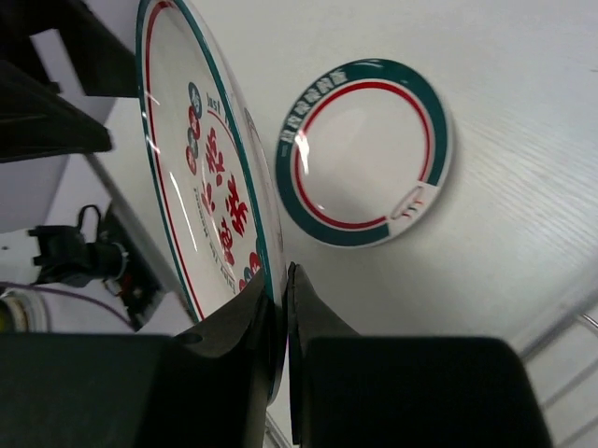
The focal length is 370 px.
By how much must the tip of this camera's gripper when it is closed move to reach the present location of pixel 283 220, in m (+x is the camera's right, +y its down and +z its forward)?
(-0.014, -0.028, 0.312)

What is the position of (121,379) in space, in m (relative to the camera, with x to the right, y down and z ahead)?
(-0.016, 0.013, 0.031)

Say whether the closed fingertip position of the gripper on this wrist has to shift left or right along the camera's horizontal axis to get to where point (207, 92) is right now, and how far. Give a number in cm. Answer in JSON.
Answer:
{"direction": "left", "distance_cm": 3.6}

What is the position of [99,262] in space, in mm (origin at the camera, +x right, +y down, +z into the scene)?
(-323, 53, 586)

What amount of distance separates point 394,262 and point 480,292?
0.085 m

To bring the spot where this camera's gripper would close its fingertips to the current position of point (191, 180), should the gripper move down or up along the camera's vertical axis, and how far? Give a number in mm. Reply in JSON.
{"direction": "up", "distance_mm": 49}

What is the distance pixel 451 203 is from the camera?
1.153ft

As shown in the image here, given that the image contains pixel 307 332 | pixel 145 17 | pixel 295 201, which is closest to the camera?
pixel 307 332

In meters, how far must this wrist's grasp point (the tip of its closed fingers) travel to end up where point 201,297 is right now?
0.110

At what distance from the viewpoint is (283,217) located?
0.461 meters

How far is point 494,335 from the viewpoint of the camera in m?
0.322

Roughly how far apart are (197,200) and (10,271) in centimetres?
41.5

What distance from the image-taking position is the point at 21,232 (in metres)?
0.508

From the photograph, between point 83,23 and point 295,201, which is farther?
point 295,201

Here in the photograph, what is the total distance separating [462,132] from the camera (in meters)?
0.351

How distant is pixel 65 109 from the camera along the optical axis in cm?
21.2

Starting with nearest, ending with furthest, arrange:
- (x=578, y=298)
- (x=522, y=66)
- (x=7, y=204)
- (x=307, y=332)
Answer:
(x=307, y=332)
(x=578, y=298)
(x=522, y=66)
(x=7, y=204)

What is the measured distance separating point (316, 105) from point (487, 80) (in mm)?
175

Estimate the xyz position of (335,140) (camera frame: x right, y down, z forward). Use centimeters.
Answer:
(4.0, -9.9, 40.6)

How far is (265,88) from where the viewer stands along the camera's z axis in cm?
49.8

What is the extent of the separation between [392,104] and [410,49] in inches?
2.79

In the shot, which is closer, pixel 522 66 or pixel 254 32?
pixel 522 66

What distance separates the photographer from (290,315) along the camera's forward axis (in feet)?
0.304

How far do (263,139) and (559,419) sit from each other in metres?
0.423

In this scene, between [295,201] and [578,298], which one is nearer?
[578,298]

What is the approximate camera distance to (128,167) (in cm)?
67.4

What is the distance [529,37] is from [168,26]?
321mm
